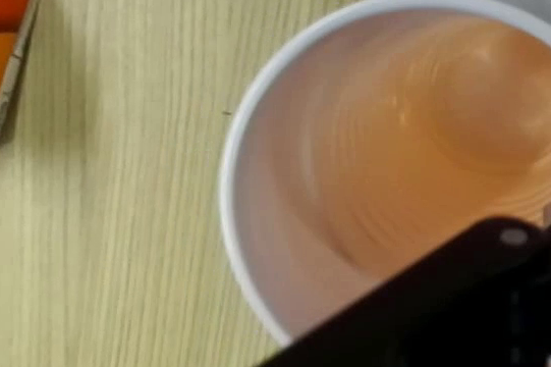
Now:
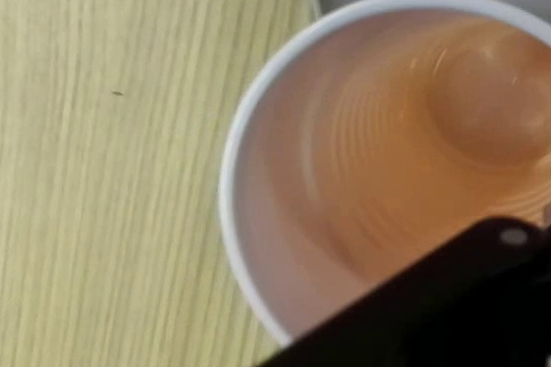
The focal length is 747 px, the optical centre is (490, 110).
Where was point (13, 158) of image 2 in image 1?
[135, 172]
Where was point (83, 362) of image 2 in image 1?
[199, 349]
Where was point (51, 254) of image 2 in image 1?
[170, 256]
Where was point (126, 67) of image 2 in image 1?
[234, 90]
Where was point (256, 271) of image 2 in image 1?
moved
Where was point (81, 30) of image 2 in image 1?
[193, 57]
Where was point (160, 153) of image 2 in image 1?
hidden
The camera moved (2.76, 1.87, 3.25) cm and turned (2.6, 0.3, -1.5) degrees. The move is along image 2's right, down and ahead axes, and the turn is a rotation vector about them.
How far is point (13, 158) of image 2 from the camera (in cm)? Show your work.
Match in image 1: (135, 172)
Lens distortion: small
Corrected for the turn = (135, 172) rotated by (-2.6, -0.3, 1.5) degrees = (127, 197)
Disparity in x = 127 - 13 = 114 px
Pixels from centre = 127 - 490 = -363 px
Depth = (focal length * move right - pixels from centre * move ahead) / disparity = (747 * 2.76 - (-363) * 3.25) / 114 = (2061.72 - (-1179.75)) / 114 = 3241.47 / 114 = 28.4 cm
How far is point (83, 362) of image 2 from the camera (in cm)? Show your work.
Match in image 1: (199, 349)
Lens distortion: small
Corrected for the turn = (199, 349) rotated by (-2.6, -0.3, 1.5) degrees = (183, 380)
Disparity in x = 183 - 83 = 100 px
Pixels from centre = 183 - 490 = -307 px
Depth = (focal length * move right - pixels from centre * move ahead) / disparity = (747 * 2.76 - (-307) * 3.25) / 100 = (2061.72 - (-997.75)) / 100 = 3059.47 / 100 = 30.6 cm
